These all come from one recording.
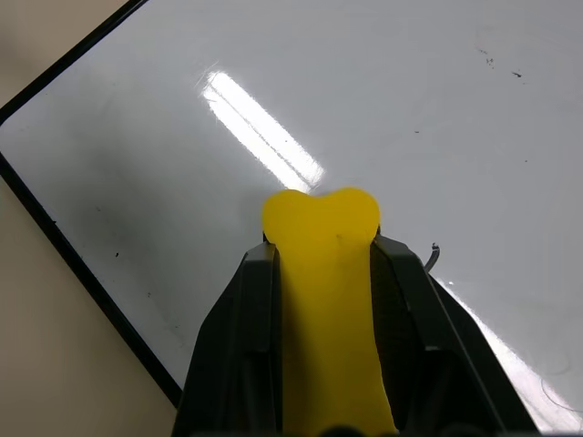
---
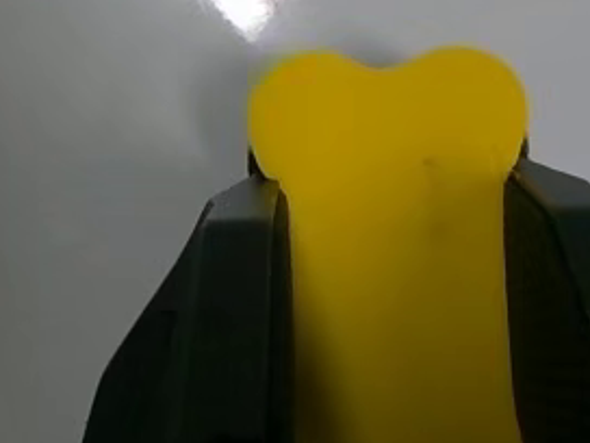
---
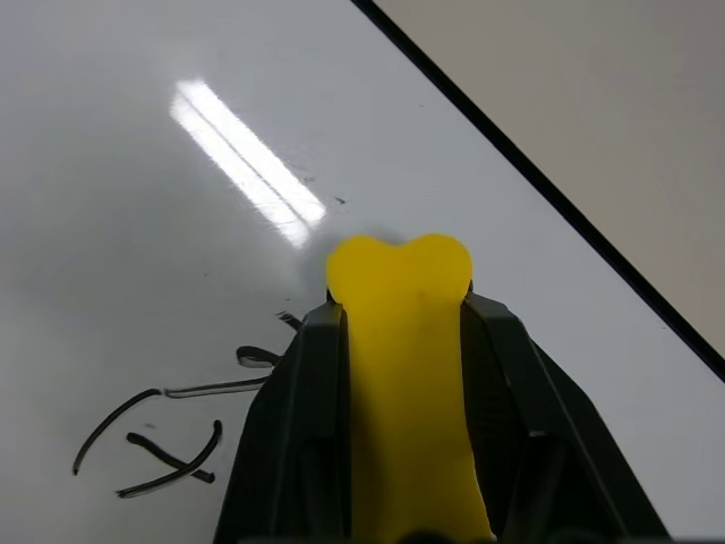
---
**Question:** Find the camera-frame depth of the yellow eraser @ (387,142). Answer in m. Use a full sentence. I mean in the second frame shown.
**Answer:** Along the camera's viewing axis, the yellow eraser @ (387,142) is 0.092 metres out.

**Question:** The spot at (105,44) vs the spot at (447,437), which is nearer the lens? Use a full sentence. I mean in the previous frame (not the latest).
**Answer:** In the depth comparison of the spot at (105,44) and the spot at (447,437), the closer one is the spot at (447,437).

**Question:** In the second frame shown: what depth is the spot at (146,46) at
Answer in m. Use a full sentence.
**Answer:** Looking through the camera, the spot at (146,46) is about 0.117 metres away.

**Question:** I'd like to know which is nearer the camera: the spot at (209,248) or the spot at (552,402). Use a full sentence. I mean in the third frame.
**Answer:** Comparing the spot at (209,248) and the spot at (552,402), the smaller distance from the camera belongs to the spot at (552,402).

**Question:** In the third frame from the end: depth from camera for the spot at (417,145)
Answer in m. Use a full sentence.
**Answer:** The spot at (417,145) sits 0.125 metres from the camera.

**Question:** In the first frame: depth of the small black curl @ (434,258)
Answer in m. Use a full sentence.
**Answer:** The camera sees the small black curl @ (434,258) at a depth of 0.115 metres.

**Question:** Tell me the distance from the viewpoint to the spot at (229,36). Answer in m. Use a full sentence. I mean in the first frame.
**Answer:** The spot at (229,36) is at a depth of 0.134 metres.

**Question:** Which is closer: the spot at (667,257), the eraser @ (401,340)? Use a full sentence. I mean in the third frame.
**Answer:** Comparing the spot at (667,257) with the eraser @ (401,340), the nearer to the camera is the eraser @ (401,340).

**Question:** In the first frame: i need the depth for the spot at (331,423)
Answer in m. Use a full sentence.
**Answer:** The spot at (331,423) appears at a camera distance of 0.083 metres.

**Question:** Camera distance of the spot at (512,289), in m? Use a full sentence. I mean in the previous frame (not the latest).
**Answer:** The distance from the camera to the spot at (512,289) is 0.088 metres.

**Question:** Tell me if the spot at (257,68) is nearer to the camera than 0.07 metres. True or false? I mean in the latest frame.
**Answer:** False.

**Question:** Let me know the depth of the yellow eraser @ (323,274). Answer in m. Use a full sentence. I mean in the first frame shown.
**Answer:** The yellow eraser @ (323,274) appears at a camera distance of 0.090 metres.

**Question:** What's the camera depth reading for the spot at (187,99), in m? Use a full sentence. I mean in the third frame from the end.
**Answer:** The depth at the spot at (187,99) is 0.130 metres.

